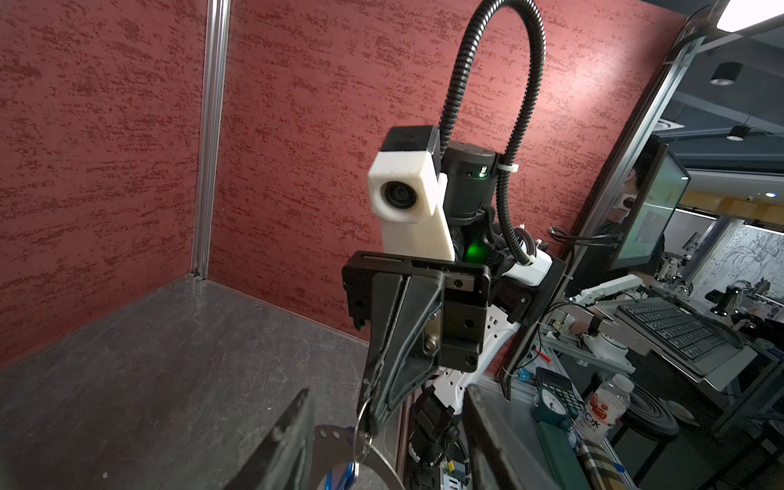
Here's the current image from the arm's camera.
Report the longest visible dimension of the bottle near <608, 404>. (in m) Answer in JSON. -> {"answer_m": 0.181}
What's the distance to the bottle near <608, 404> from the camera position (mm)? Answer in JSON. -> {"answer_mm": 687}
